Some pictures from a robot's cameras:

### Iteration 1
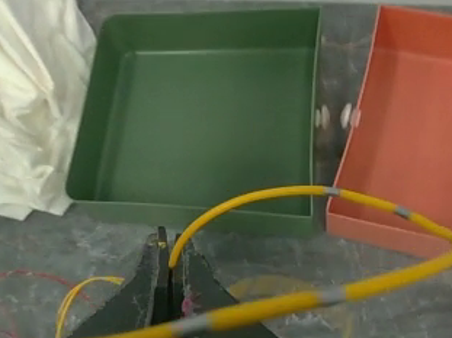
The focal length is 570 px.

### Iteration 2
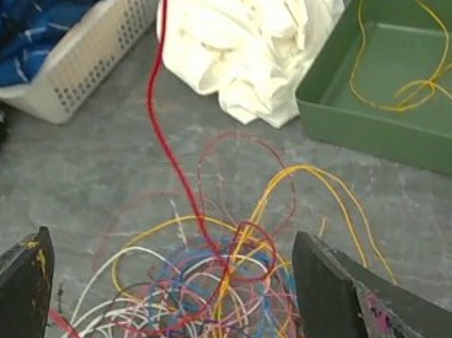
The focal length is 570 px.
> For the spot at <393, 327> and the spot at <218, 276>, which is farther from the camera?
The spot at <218, 276>.
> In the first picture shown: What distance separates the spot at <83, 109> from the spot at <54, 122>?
43mm.
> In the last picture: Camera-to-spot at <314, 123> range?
572mm.
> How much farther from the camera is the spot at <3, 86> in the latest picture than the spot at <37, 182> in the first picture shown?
127mm.
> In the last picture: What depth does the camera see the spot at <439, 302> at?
472mm.
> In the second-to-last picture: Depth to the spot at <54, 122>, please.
501mm.
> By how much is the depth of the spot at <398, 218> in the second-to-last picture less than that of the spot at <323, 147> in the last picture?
131mm.
